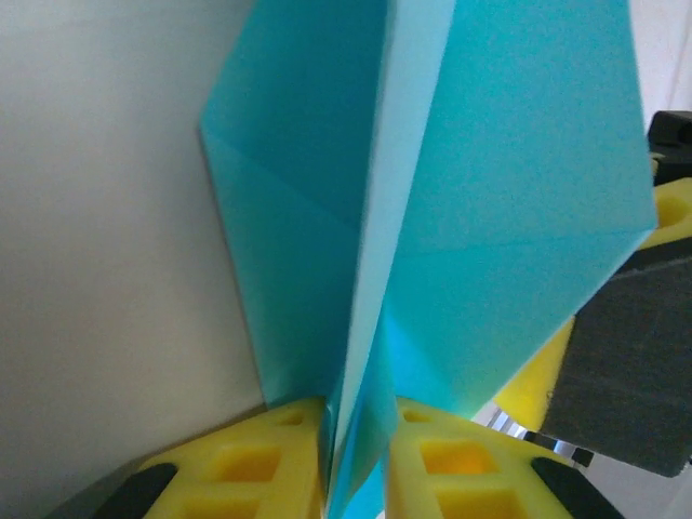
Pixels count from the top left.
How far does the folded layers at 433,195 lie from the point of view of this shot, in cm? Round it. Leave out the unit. 7
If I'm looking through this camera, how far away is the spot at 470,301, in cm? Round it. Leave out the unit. 8
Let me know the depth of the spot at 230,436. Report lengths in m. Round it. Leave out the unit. 0.07
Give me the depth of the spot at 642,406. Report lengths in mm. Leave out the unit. 81
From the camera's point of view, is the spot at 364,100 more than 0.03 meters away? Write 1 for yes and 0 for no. 1
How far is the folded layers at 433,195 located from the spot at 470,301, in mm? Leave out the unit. 21
